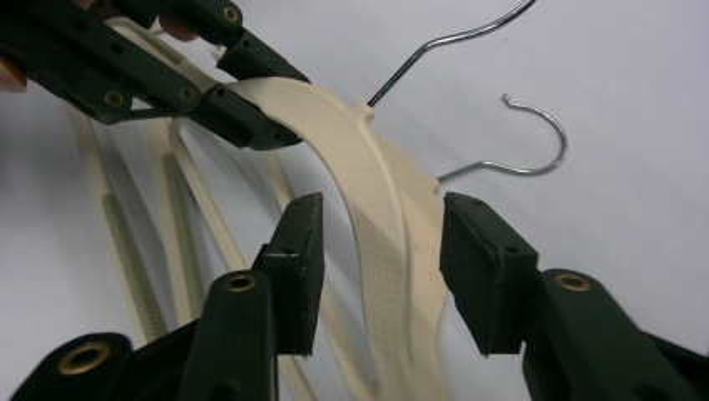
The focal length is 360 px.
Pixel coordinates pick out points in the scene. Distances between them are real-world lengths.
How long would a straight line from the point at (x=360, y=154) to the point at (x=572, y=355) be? 7.8 centimetres
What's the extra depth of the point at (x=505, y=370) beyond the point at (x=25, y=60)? 3.7 centimetres
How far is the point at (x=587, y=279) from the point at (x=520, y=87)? 17.1 centimetres
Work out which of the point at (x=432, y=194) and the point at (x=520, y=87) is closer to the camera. The point at (x=432, y=194)
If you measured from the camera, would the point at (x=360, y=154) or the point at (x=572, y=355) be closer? The point at (x=572, y=355)
